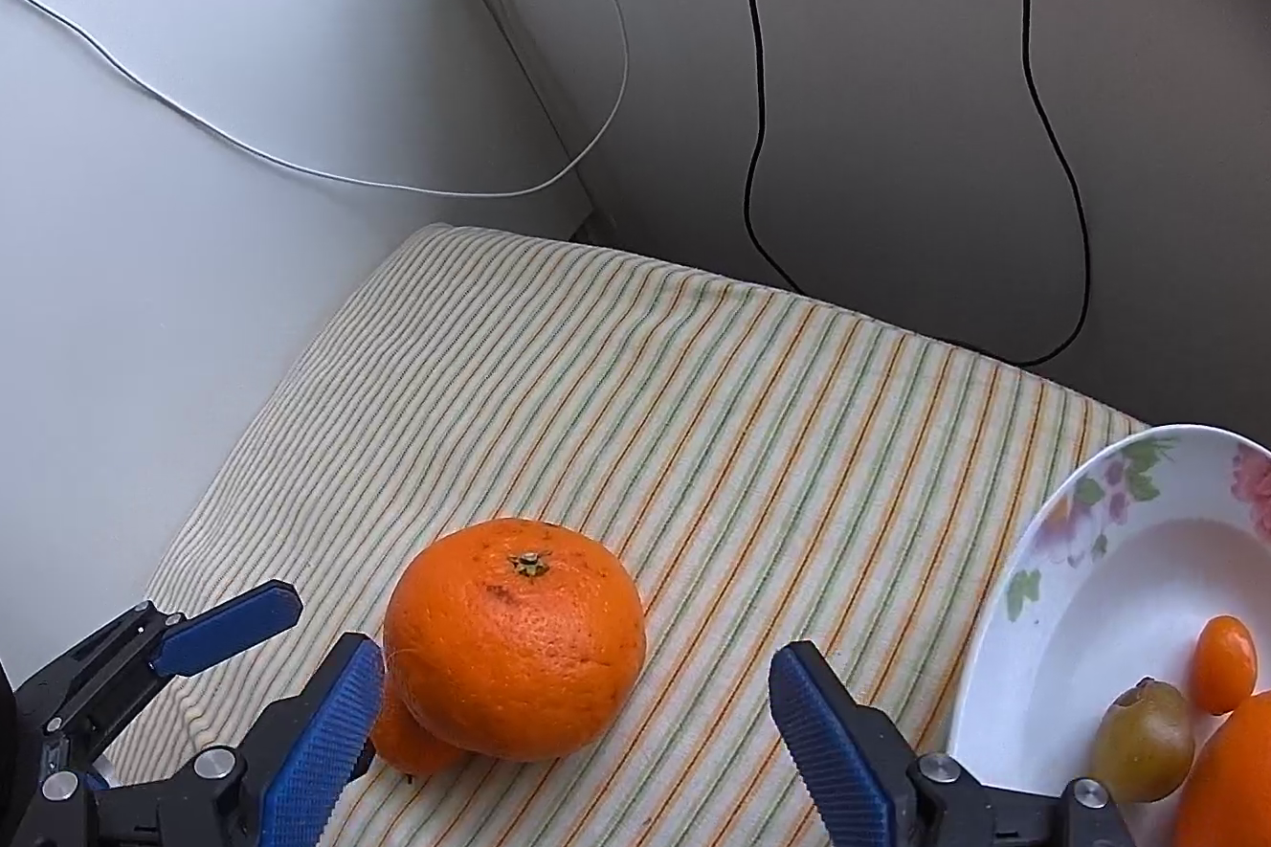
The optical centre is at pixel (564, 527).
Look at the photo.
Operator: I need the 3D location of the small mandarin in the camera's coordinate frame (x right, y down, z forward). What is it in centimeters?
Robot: (-5.1, 7.6, 16.4)
